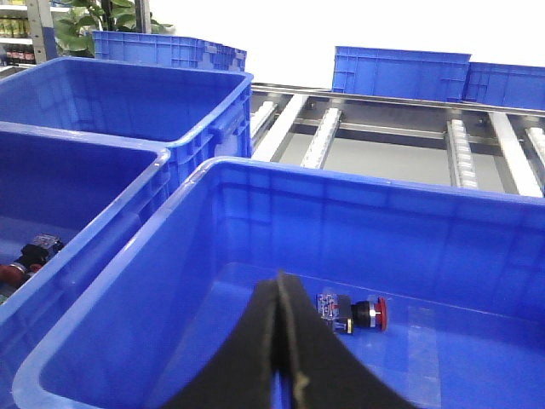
Can you tell how far the point at (174, 57) is from the camera?
[A] 1042 mm
[B] 1596 mm
Answer: B
What's the z-distance of the point at (375, 234) from the camera?
[A] 1637 mm
[B] 2997 mm
[C] 894 mm
[D] 488 mm
Answer: D
The point at (375, 234) and the point at (104, 274): distance?
[A] 156 mm
[B] 1085 mm
[C] 298 mm
[D] 568 mm
Answer: C
What distance is the point at (104, 274) from the camera at?
[A] 336 mm
[B] 529 mm
Answer: A
How far away does the point at (134, 54) sit from the point where this was shot?
[A] 6772 mm
[B] 3330 mm
[C] 1637 mm
[D] 805 mm
Answer: C
Compute the depth of the point at (338, 60) in camera coordinates.
[A] 1444 mm
[B] 443 mm
[C] 245 mm
[D] 800 mm
Answer: A
Which has the larger distance to the camera, the point at (110, 67) or the point at (420, 235)?
[A] the point at (110, 67)
[B] the point at (420, 235)
Answer: A
